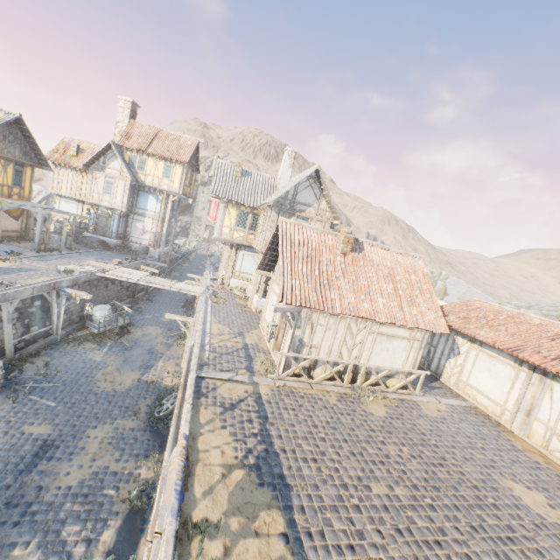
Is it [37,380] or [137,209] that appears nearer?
[37,380]

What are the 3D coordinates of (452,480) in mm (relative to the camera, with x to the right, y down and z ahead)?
(4675, 5432, 7574)

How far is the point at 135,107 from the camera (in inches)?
1126

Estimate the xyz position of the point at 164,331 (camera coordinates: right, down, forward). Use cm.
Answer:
(-834, 368, 2014)

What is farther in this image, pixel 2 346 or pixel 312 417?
pixel 2 346

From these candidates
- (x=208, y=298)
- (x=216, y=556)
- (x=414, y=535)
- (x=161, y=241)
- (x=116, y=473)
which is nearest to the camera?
(x=216, y=556)

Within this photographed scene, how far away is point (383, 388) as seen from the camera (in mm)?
11609

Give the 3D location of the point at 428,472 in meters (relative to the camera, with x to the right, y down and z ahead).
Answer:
(4.06, 5.26, 7.67)

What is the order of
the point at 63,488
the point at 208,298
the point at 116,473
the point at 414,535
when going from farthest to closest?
1. the point at 208,298
2. the point at 116,473
3. the point at 63,488
4. the point at 414,535

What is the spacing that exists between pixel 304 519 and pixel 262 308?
1374 cm

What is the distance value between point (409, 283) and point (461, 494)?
26.5ft

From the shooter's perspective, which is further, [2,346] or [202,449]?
[2,346]

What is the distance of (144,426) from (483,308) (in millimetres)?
17637

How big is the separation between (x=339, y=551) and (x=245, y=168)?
23.2m

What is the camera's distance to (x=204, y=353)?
11227mm

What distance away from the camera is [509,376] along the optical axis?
1166 cm

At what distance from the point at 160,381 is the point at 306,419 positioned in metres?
8.86

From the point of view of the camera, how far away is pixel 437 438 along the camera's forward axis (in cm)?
938

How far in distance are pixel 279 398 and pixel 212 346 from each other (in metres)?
4.09

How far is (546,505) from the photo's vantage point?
754 centimetres

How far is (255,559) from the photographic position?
4598mm

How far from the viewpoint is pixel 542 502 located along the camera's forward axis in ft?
25.0

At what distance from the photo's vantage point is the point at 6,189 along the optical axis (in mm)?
20234
